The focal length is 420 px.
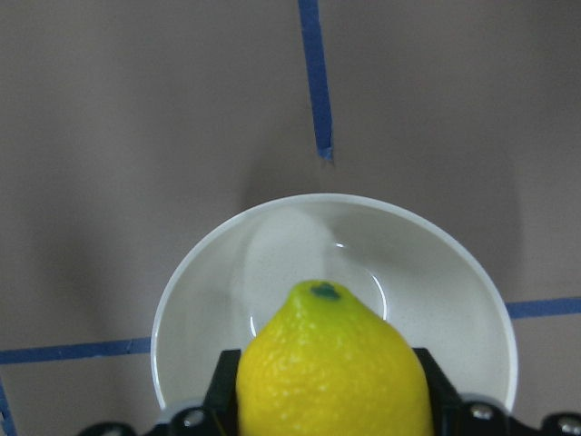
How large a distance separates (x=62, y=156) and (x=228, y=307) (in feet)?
0.434

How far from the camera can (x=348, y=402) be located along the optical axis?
0.113m

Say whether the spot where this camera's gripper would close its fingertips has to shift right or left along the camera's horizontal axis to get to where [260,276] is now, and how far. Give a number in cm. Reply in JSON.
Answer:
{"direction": "left", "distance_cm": 3.0}

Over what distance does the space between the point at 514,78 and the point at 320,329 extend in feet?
0.554

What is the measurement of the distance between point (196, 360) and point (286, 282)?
0.064 m

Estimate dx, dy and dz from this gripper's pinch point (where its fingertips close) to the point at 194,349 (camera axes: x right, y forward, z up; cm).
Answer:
(-6.0, 4.8, -0.7)

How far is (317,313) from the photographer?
0.429ft

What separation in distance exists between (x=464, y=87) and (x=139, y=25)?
174 millimetres

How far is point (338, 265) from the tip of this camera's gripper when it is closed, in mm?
85

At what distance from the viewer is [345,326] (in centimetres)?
12.7

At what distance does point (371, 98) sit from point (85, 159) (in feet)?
0.546

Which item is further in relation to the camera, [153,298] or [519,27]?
[153,298]

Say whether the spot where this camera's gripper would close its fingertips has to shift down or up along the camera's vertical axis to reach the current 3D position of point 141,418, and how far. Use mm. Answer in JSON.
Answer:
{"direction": "down", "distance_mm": 74}

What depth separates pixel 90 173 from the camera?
247 millimetres

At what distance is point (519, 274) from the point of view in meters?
0.230

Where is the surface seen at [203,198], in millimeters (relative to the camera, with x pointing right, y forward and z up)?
(-51, 242, 11)

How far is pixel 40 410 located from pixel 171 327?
0.563ft

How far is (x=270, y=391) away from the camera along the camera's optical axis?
0.387 ft

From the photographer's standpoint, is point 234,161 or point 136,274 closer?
point 234,161

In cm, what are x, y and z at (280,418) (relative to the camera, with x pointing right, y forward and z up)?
(-0.3, 11.3, -5.4)

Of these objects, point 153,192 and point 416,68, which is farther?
point 153,192

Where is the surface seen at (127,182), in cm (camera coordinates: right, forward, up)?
(-9.6, 24.6, 2.1)

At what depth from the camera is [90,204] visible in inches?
9.90

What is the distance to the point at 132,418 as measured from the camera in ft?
0.914

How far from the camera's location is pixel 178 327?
19.7cm
